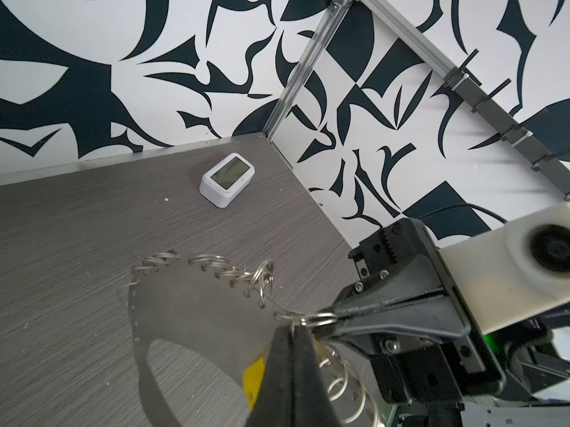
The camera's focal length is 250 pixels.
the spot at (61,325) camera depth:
34.8 cm.
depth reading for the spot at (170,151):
61.0 cm.
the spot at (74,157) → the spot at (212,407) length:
48.4 cm.
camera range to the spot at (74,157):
47.8 cm.
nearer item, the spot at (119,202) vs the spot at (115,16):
The spot at (115,16).
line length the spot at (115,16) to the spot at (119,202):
28.3 cm.
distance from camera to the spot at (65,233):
40.3 cm.
